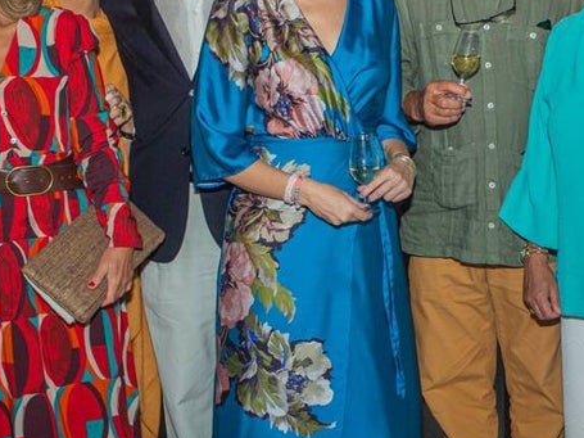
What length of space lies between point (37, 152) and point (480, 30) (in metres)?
1.29

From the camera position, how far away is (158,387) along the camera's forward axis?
3.64 m

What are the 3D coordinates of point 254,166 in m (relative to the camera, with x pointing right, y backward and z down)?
(-0.09, -2.72, -0.14)

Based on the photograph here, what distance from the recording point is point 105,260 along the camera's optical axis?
9.18 feet

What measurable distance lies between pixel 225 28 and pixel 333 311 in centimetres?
80

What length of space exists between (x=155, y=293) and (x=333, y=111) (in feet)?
3.40

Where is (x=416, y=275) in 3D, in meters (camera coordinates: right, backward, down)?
(0.39, -3.22, 0.17)

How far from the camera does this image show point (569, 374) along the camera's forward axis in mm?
2790

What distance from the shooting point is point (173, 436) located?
3.55 metres

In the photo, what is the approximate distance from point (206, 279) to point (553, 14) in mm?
1393

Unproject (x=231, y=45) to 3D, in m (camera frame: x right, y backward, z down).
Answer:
(-0.16, -2.74, -0.46)

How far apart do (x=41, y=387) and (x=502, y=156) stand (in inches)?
55.8

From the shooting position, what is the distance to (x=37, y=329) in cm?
280

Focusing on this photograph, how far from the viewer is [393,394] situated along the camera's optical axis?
2854mm

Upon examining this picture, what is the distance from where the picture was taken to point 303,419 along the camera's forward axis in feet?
9.12

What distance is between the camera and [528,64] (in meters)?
3.02

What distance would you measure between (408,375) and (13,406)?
103cm

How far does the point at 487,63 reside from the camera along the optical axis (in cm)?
303
